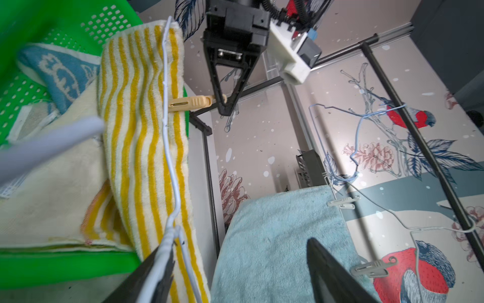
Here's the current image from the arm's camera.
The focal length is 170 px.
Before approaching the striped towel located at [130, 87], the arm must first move 15.9 cm left and 5.4 cm up.
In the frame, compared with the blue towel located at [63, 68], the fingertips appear lower.
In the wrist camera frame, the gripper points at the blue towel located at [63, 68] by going up.
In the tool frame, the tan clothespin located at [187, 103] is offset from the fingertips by 6.9 cm left, 4.1 cm up and 15.3 cm forward.
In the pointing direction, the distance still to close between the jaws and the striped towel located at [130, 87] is 18.8 cm.
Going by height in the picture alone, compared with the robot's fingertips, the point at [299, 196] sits higher.
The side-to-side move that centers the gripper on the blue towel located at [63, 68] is 23.9 cm left.
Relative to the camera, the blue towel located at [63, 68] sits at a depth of 22.6 cm.
